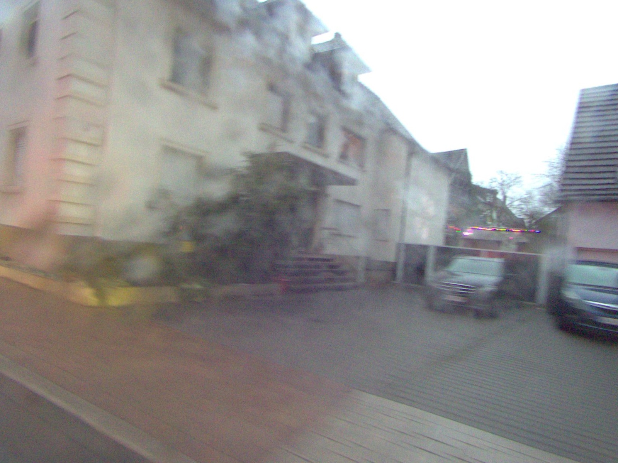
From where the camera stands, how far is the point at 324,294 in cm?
1047

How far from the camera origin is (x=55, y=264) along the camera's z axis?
7135mm

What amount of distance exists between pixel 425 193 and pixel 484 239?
27.0 ft

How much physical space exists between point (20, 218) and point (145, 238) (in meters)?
2.60

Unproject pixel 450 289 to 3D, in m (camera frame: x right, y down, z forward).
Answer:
(3.52, 1.38, 9.33)

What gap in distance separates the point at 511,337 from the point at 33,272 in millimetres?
9108

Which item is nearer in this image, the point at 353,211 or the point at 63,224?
the point at 63,224

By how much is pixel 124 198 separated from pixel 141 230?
0.75m

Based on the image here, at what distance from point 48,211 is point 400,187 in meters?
12.4

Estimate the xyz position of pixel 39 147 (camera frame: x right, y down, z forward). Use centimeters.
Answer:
(-545, -163, 789)

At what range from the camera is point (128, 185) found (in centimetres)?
815

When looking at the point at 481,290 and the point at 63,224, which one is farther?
the point at 481,290

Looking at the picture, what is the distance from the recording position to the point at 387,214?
640 inches

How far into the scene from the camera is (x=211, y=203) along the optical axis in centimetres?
843

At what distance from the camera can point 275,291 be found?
29.7 feet

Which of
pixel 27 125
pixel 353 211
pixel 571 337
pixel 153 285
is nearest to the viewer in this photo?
pixel 153 285

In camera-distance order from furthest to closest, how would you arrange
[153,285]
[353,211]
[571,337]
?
[353,211] > [571,337] > [153,285]

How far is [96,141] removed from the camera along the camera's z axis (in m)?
7.59

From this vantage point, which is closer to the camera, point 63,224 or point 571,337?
point 63,224

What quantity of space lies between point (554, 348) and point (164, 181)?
8625 mm

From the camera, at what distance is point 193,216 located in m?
8.01

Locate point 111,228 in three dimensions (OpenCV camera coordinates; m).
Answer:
(-4.05, -0.04, 7.93)

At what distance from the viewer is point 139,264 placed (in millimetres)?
6287
